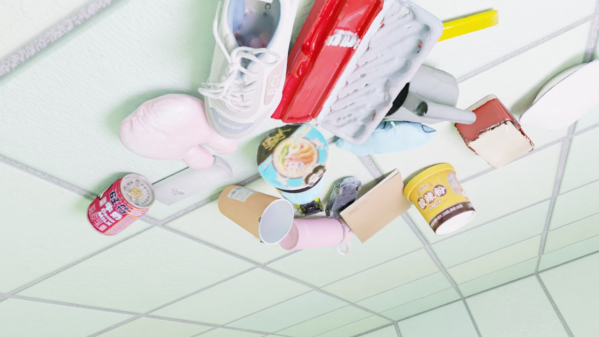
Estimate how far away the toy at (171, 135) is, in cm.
57.6
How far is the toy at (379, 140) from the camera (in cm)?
67.4
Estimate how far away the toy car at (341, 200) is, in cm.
87.9
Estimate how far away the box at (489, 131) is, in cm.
78.4
